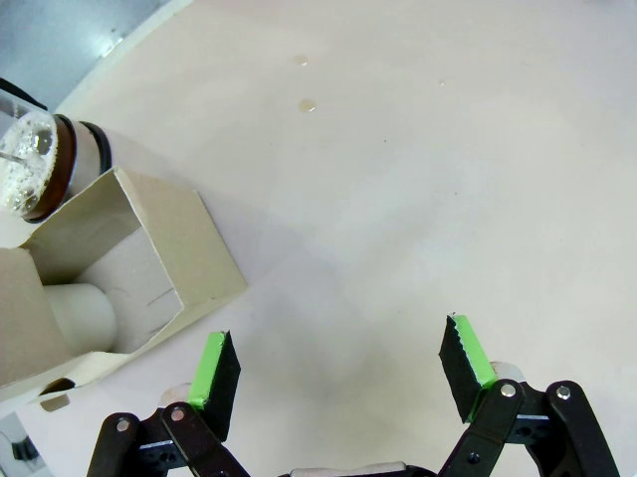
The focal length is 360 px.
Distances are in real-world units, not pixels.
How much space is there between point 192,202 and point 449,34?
231 mm

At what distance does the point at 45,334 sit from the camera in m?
0.152

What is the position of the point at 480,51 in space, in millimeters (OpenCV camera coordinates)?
(126, -149, 232)

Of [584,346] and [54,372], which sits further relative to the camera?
[584,346]

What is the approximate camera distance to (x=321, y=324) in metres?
0.238

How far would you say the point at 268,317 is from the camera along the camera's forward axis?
244 mm

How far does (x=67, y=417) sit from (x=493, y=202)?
423 millimetres

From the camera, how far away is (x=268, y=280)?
24.5 cm

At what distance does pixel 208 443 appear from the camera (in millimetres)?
78

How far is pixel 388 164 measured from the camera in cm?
23.8

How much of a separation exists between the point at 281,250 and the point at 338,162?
7.2 cm

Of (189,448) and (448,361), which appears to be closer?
(189,448)

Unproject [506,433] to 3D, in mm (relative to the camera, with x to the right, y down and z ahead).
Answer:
(44, 44, 68)

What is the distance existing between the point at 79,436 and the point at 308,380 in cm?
25.0

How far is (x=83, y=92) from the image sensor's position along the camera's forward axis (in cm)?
28.3

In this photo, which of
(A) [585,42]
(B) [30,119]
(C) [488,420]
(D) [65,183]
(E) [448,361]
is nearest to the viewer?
(C) [488,420]

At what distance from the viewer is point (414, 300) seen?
0.231m

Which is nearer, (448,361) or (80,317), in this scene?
(448,361)

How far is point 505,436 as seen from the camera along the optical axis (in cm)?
6.7

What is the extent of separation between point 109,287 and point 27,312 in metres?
0.117

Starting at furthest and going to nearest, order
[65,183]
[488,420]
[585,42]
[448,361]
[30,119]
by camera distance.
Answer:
[585,42]
[65,183]
[30,119]
[448,361]
[488,420]

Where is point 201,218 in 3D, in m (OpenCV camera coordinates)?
(-0.078, -0.017, 0.232)

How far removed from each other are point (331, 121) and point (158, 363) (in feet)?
0.738
